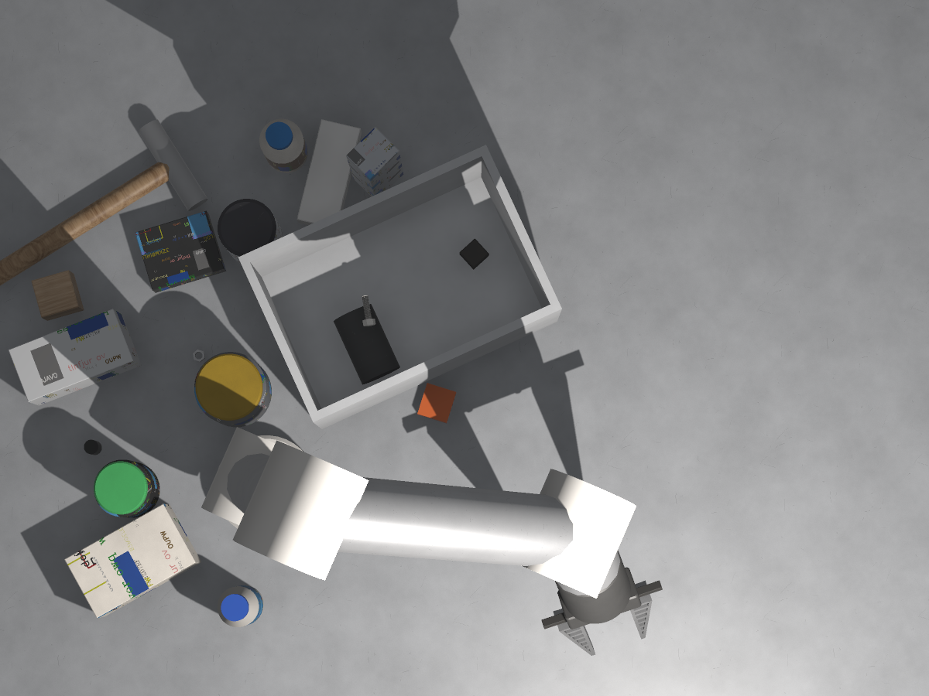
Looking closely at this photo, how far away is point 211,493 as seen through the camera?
2872 mm

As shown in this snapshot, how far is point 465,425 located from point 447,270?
18.2 cm

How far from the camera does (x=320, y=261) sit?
3.076 m

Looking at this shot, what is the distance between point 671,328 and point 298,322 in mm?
433

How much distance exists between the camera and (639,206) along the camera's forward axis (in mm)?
3083

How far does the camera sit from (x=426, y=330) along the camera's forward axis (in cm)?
306.9

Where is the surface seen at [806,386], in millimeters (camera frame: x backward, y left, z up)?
(-3066, -396, -44)

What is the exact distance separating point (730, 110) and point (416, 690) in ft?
2.514

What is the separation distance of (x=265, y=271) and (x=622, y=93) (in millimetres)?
467

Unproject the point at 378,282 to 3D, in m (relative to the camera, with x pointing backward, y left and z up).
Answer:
(-3.074, 0.099, 0.076)

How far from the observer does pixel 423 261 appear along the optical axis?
10.090 feet

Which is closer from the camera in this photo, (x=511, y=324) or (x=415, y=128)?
(x=511, y=324)

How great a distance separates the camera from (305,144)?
303.9 centimetres

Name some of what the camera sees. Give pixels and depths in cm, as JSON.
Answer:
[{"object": "bottle", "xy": [240, 605], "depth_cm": 292.2}, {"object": "block", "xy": [437, 403], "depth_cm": 304.8}]

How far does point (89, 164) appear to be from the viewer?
10.131 feet

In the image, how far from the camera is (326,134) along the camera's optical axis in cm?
305.5
